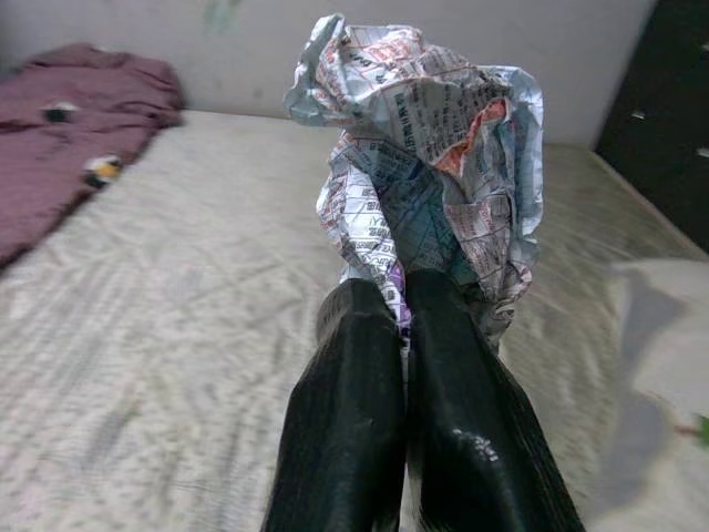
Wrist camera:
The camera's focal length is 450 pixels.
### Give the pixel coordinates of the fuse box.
no fuse box in this image

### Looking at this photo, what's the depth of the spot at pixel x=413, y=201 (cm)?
10.4 centimetres

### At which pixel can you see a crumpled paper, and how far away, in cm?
x=428, y=154, 9.6 centimetres

